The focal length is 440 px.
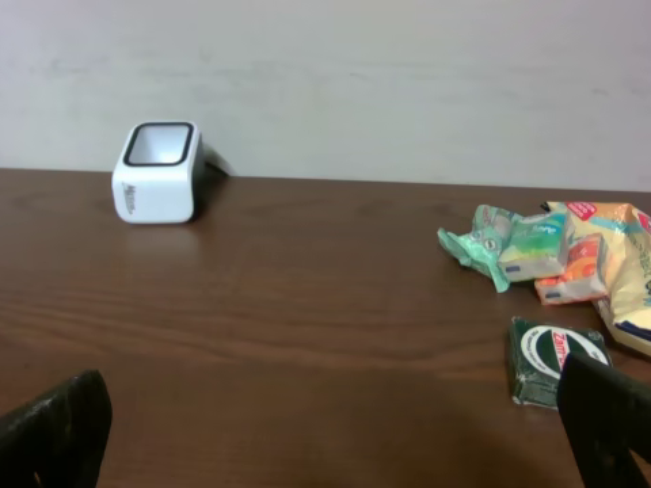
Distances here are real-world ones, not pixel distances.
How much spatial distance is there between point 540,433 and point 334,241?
26.7cm

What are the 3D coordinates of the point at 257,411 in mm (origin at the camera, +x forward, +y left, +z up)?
(293, 45, -111)

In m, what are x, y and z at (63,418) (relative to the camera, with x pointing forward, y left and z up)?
(0.075, 0.045, -0.030)

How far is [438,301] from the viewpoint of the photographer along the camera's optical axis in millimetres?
393

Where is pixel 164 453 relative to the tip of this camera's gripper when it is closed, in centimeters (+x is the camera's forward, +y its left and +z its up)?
(17.0, 9.7, -9.2)

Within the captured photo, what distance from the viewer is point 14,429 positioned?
68mm

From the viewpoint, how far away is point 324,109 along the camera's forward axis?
571 millimetres

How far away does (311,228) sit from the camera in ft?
1.647

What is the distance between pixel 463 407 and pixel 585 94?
1.462ft

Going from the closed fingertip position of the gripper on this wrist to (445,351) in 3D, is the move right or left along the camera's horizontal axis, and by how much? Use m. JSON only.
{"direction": "right", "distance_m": 0.093}

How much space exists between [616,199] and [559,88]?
6.62 inches

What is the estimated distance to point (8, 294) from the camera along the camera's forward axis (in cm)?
39.5

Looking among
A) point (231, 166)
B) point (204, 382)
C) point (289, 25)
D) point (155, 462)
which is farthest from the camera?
point (231, 166)

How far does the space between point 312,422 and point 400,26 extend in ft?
1.467

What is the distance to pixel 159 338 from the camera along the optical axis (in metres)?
0.349

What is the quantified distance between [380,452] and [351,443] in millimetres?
18

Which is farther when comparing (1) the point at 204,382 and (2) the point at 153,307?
(2) the point at 153,307

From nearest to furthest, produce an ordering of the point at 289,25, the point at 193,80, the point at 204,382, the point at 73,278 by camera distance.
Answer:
the point at 204,382 < the point at 73,278 < the point at 289,25 < the point at 193,80

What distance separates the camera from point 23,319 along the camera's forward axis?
366 mm

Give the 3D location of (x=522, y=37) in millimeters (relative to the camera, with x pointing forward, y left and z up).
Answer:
(511, -231, 242)

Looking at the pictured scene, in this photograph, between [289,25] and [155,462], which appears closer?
[155,462]

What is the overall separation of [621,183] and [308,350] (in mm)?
515

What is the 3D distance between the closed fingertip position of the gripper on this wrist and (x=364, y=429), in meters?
0.206

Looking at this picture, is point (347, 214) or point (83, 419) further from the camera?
point (347, 214)

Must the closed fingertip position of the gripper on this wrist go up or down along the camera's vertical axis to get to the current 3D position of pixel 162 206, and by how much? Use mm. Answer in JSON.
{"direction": "up", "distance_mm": 76}

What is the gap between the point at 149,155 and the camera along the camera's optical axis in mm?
509

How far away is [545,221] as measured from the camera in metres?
0.405
